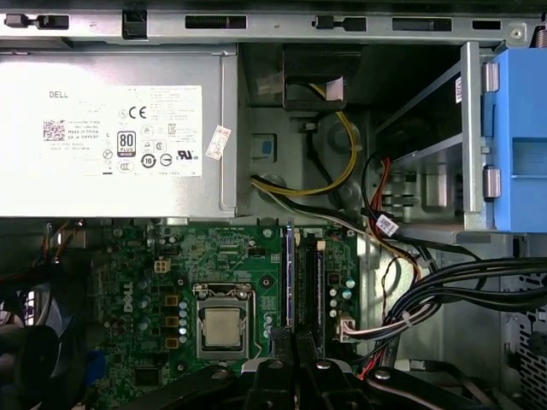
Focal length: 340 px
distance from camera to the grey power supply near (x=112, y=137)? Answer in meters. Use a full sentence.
Seen from the camera, the grey power supply near (x=112, y=137) lies at a depth of 0.157 m.

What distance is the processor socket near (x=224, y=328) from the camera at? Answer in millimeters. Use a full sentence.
The camera sees the processor socket near (x=224, y=328) at a depth of 290 mm.

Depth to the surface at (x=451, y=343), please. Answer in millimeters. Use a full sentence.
Along the camera's viewing axis, the surface at (x=451, y=343) is 313 mm out.

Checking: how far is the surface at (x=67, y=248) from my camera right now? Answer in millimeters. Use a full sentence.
The surface at (x=67, y=248) has a depth from the camera of 265 mm.

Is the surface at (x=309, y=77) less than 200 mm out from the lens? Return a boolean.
True

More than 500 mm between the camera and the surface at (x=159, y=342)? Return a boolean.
False

